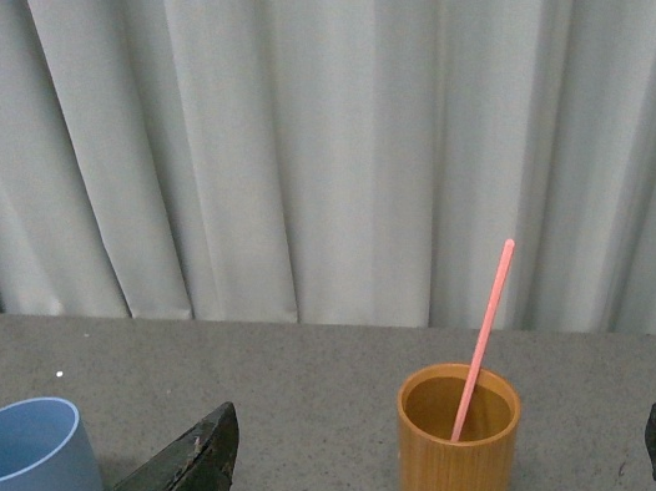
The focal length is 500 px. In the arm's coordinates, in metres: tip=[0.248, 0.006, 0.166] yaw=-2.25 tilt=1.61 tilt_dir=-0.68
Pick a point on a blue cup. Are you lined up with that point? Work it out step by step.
Blue cup: pixel (46, 476)
Where the gripper would land if lowered vertically: below the picture
Gap right in the picture ~ -0.249 m
Gap up in the picture ~ 0.159 m
Picture right, in the arm's axes = (cos(yaw), sin(yaw)) = (cos(-2.25), sin(-2.25)) = (-0.628, -0.778)
Picture up, in the arm's axes = (-sin(yaw), cos(yaw)) = (0.778, -0.628)
Move = gap right * picture right + gap up * picture up = -0.249 * (-0.628, -0.778) + 0.159 * (0.778, -0.628) = (0.280, 0.094) m
Goal = tip + move = (0.248, 0.006) + (0.280, 0.094) = (0.528, 0.100) m
Distance to move = sqrt(0.280**2 + 0.094**2) = 0.295 m
Lined up (within 0.02 m)? 0.295 >= 0.02, so no
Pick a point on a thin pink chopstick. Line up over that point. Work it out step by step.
Thin pink chopstick: pixel (506, 256)
Where the gripper would land if lowered vertically: below the picture
Gap right in the picture ~ 0.068 m
Gap up in the picture ~ 0.245 m
Picture right, in the arm's axes = (cos(yaw), sin(yaw)) = (cos(-2.25), sin(-2.25)) = (-0.628, -0.778)
Picture up, in the arm's axes = (-sin(yaw), cos(yaw)) = (0.778, -0.628)
Move = gap right * picture right + gap up * picture up = 0.068 * (-0.628, -0.778) + 0.245 * (0.778, -0.628) = (0.148, -0.207) m
Goal = tip + move = (0.248, 0.006) + (0.148, -0.207) = (0.396, -0.201) m
Distance to move = sqrt(0.148**2 + (-0.207)**2) = 0.254 m
Lined up already (within 0.02 m)? 0.254 >= 0.02, so no
